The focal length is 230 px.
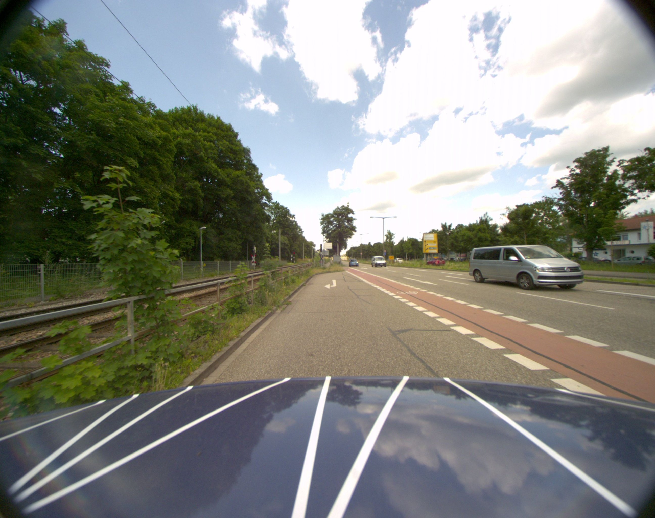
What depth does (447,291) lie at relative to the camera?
10548 mm

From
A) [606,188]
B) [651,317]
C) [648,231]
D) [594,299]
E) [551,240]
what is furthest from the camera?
[551,240]

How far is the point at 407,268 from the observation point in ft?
102

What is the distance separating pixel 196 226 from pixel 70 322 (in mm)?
20750

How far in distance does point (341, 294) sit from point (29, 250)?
15218mm

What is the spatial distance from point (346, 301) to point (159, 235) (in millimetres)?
17467

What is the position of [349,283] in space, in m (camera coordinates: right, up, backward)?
(1.34, -1.45, -15.26)

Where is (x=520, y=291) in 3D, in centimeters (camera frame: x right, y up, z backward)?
(824, -129, -986)

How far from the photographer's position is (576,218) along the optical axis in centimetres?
3003

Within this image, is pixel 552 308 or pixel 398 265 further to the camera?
pixel 398 265

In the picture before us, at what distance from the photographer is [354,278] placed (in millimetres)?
18273

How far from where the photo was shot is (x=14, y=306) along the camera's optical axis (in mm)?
7509

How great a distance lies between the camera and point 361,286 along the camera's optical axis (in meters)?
13.5

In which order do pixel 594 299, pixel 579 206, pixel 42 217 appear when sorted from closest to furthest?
1. pixel 594 299
2. pixel 42 217
3. pixel 579 206

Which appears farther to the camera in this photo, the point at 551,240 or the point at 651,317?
the point at 551,240

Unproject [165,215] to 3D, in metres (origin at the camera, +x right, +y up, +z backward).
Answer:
(-13.46, 3.75, -18.94)

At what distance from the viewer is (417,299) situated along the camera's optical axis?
8.92 metres

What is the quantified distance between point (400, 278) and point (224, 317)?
1461 centimetres

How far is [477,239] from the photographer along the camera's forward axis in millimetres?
38970

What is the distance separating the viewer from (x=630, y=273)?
1844cm

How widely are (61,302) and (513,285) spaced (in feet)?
65.1

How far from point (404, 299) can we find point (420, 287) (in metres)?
4.09

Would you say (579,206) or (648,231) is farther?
(648,231)
